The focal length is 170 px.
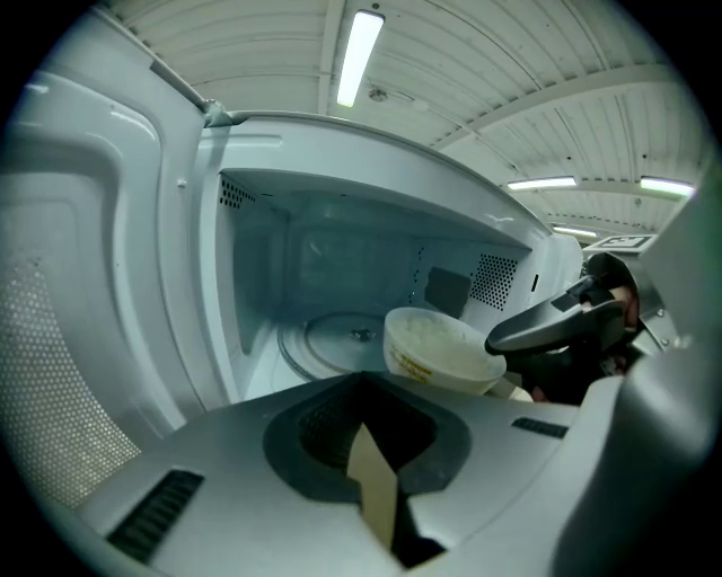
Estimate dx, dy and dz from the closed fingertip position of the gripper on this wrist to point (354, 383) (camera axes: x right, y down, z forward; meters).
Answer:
(-0.011, 0.000, -0.021)

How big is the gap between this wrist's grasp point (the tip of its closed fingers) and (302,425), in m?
0.064

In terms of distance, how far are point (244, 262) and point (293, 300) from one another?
218 millimetres

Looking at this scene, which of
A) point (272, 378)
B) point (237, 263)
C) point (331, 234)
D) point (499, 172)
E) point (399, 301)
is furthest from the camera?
point (499, 172)

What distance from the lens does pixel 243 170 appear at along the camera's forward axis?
7.0 centimetres

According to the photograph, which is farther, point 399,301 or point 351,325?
point 399,301

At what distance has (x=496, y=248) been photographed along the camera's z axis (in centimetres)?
19.0

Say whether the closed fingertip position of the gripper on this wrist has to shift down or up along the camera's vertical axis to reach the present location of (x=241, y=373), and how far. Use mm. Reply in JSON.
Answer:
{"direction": "down", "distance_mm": 20}

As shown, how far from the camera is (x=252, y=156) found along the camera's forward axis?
6.8 centimetres

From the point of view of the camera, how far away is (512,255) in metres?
0.168

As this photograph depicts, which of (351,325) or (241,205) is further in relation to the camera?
(351,325)

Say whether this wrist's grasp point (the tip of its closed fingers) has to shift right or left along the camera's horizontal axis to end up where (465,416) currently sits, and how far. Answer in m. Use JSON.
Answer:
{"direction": "right", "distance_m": 0.032}

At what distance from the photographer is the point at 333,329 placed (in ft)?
0.909

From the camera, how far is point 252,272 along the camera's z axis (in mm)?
166

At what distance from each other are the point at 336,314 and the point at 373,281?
0.415 feet

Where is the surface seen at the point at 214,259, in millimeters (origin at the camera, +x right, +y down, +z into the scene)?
(-82, -17, 79)

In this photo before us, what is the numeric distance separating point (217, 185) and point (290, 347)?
195 millimetres

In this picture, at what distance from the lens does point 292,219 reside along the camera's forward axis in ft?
0.972

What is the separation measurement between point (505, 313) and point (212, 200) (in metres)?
0.291

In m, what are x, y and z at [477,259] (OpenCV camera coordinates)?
(0.175, -0.044, 0.223)

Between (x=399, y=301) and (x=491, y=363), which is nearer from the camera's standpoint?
(x=491, y=363)

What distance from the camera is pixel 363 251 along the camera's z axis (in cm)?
37.1

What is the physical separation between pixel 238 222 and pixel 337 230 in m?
0.254

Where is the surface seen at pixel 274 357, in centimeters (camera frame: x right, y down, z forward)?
(-10.2, 8.2, 18.3)

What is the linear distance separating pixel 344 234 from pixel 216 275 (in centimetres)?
29.2

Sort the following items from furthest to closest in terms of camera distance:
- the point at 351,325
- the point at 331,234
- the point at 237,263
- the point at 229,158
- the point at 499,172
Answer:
the point at 499,172 > the point at 331,234 > the point at 351,325 > the point at 237,263 > the point at 229,158

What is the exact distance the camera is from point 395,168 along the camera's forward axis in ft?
0.282
